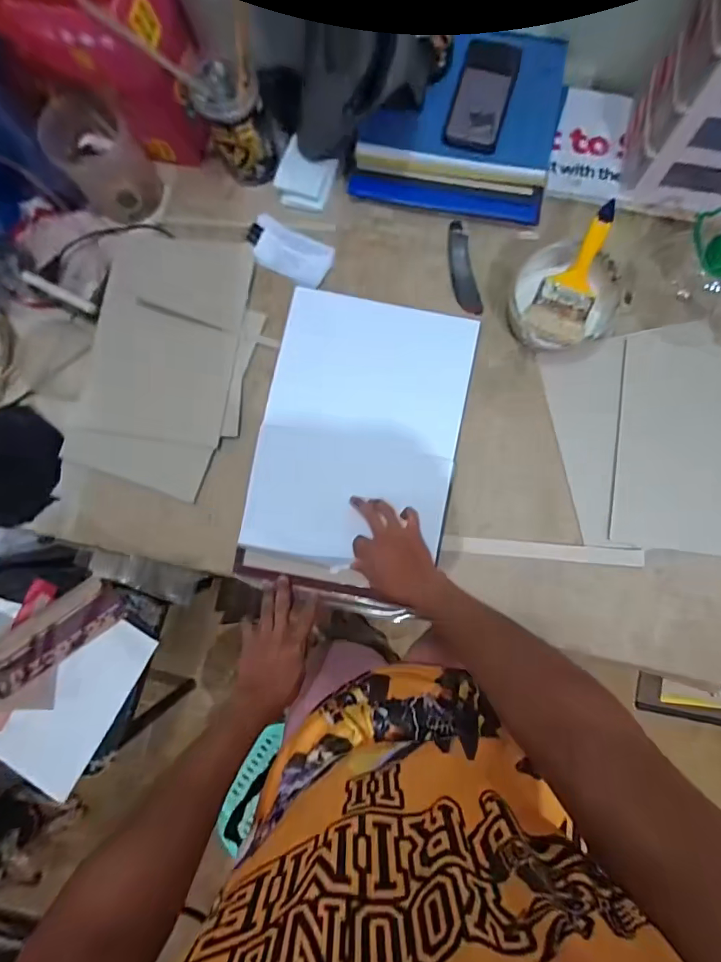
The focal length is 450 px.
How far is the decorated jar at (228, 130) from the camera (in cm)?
63.9
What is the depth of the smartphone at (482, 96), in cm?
65.5
